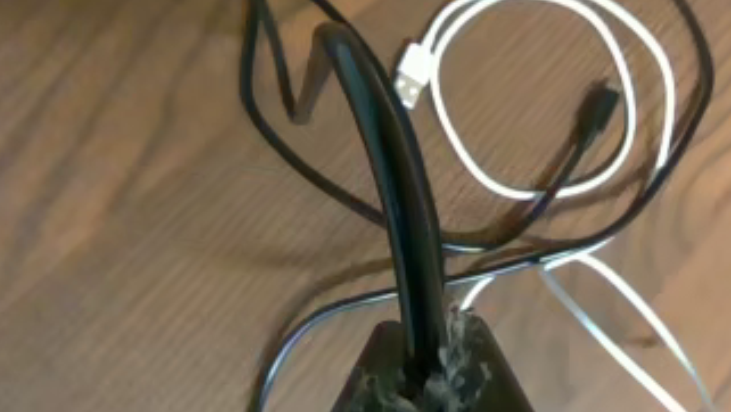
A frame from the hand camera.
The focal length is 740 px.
Compute the depth of the surface at column 233, row 71 in camera coordinates. Give it in centimeters. Answer: Around 30.5 cm.
How far does the surface at column 625, row 194 lie from the point of view of this shot, in centimeters? Answer: Depth: 32.9 cm.
How far off is the surface at column 645, row 358 from whoever took this picture, in centimeters? Answer: 32.1 cm.
What's the camera's distance to the surface at column 426, row 76, in centimeters? Answer: Depth: 31.8 cm.
At what distance from the camera does the surface at column 543, row 315 appear, in centimeters? Answer: Roughly 31.5 cm.
Give me the range from the camera to the surface at column 725, row 322. Give it in centimeters. Answer: The surface at column 725, row 322 sits about 33.0 cm away.
How far is the surface at column 725, row 322 to the surface at column 426, row 76, in centimeters? Answer: Approximately 17.5 cm.
Depth reading at the surface at column 162, row 224, in centimeters? Answer: Close to 29.2 cm.
